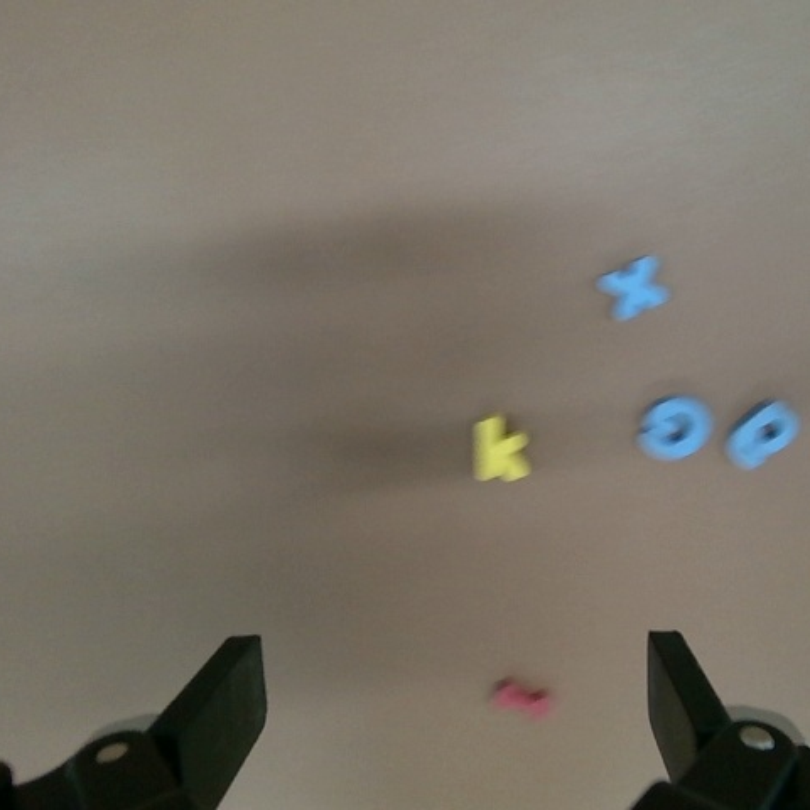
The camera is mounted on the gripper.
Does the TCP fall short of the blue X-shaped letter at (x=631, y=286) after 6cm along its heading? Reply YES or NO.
YES

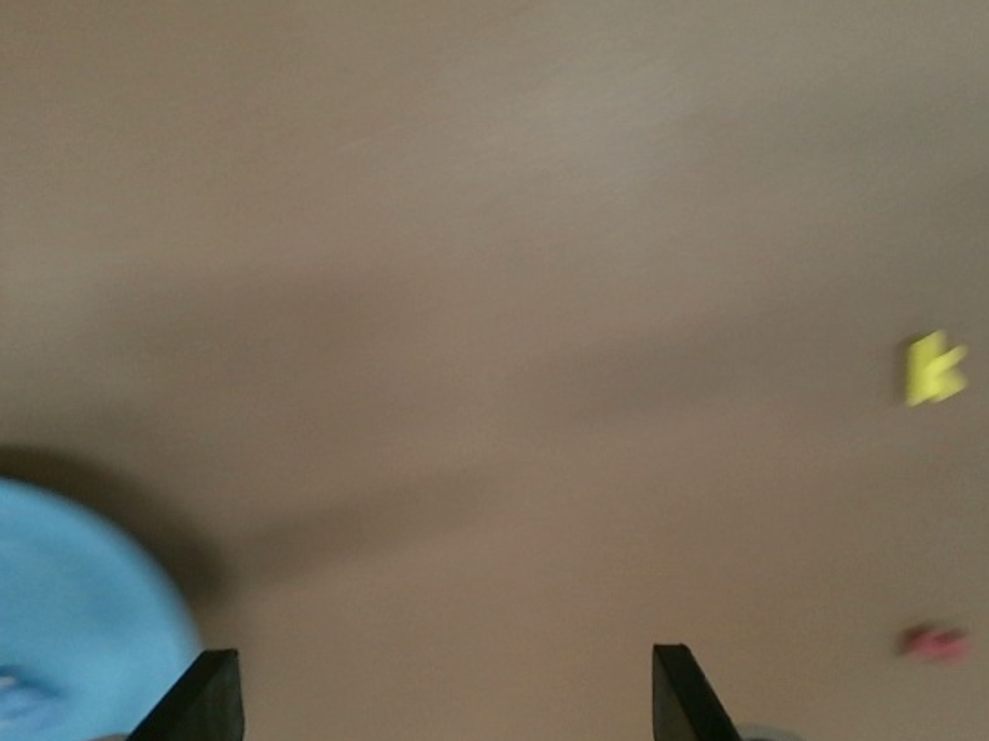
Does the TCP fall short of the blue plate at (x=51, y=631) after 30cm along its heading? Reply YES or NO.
NO

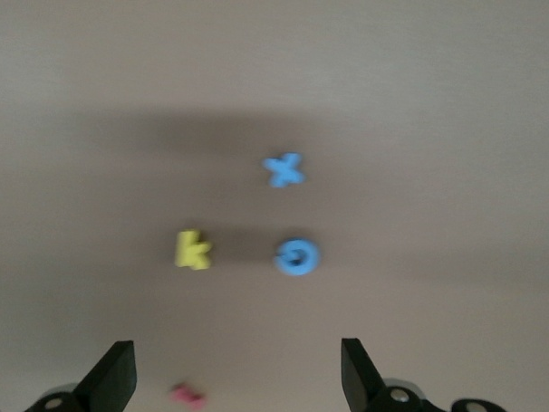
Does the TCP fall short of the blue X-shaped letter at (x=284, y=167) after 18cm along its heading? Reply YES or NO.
NO

